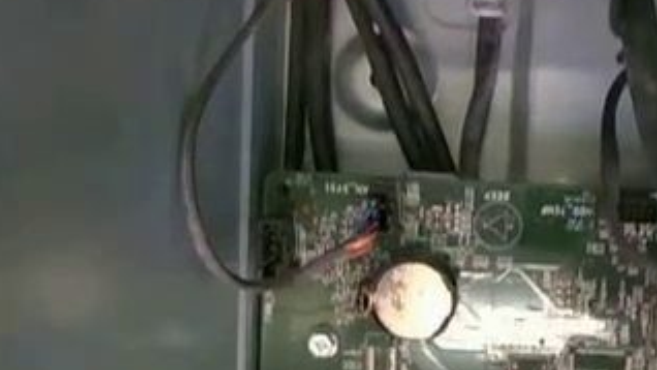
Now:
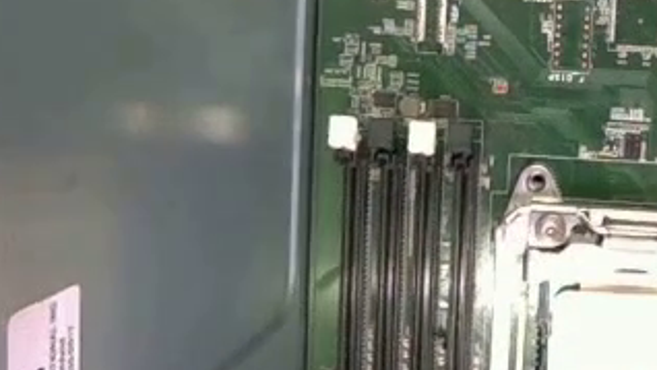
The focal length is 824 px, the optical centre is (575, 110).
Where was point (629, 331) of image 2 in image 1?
out of view
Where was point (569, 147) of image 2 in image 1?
out of view
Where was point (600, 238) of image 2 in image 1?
out of view
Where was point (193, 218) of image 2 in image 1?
out of view
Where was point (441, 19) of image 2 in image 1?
out of view
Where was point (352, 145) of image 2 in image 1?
out of view
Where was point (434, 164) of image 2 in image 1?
out of view
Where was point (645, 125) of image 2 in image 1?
out of view
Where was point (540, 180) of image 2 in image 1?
out of view
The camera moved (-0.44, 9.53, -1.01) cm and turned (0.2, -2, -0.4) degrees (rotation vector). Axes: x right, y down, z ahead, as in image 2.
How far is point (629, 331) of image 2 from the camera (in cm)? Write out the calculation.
Match in image 1: out of view, so can't triangulate
Depth ≈ 22.2 cm
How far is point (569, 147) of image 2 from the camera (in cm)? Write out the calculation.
Match in image 1: out of view, so can't triangulate
Depth ≈ 22.7 cm
